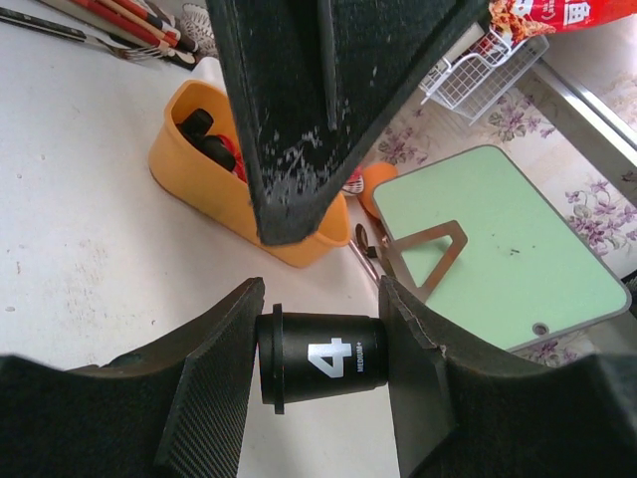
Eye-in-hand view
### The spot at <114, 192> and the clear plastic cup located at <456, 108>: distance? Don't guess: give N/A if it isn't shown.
N/A

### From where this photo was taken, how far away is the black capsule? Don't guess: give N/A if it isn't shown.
about 12.5 cm

